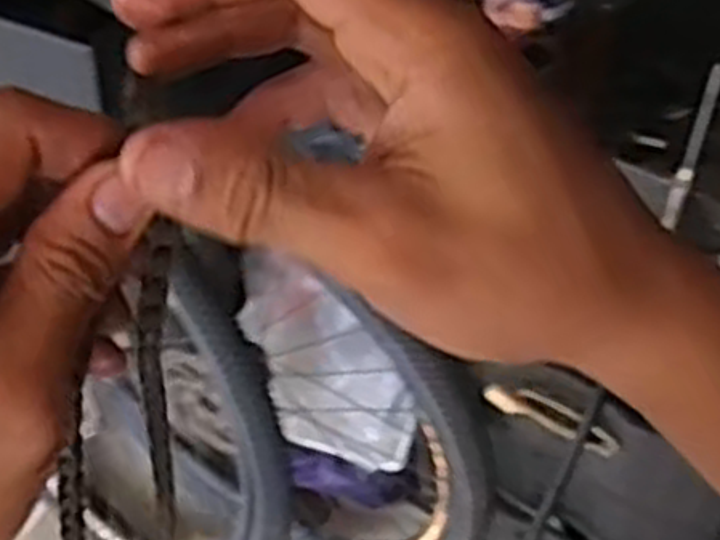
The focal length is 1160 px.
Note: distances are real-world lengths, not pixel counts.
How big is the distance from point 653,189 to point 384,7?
52.0 centimetres

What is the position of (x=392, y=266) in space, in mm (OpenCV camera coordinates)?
(7, -1, 259)

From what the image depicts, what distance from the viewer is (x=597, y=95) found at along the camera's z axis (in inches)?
29.79

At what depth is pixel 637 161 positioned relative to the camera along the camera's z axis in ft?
2.52

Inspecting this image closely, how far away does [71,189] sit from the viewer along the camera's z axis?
0.898ft

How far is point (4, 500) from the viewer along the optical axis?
25.9 cm

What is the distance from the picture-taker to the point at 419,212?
10.15 inches

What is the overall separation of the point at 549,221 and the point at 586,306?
23 mm

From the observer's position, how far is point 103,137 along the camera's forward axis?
283 millimetres

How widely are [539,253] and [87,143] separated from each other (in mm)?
112

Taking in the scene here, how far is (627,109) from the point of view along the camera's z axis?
0.77 metres

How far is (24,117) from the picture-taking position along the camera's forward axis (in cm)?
26.9

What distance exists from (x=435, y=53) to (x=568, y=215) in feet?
0.15

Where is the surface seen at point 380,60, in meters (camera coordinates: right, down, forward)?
(0.005, -0.048, 0.264)

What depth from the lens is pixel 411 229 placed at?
25.7cm

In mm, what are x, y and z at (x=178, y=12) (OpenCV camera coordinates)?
(-48, -68, 301)
